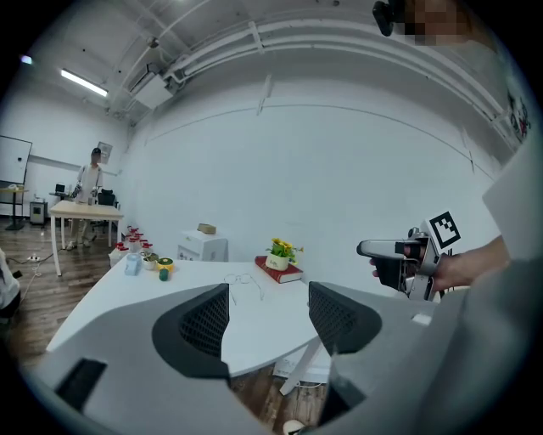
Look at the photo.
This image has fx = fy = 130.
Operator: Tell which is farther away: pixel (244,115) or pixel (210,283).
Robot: pixel (244,115)
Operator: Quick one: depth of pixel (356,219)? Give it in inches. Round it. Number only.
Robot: 32
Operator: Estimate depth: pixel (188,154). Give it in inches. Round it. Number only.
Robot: 53
